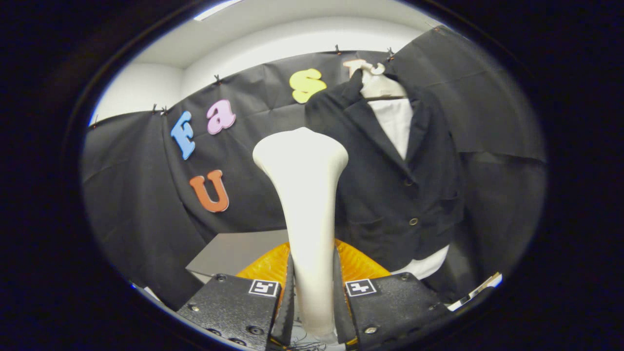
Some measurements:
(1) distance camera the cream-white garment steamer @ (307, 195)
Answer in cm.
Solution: 12.1 centimetres.
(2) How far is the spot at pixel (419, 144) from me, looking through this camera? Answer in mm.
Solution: 309 millimetres.
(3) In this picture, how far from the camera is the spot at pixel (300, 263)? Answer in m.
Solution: 0.099 metres.
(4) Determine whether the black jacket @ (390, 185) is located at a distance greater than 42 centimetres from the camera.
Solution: No.
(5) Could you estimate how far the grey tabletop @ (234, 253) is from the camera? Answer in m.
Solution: 0.452 metres.
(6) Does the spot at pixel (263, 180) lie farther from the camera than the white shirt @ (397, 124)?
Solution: Yes.
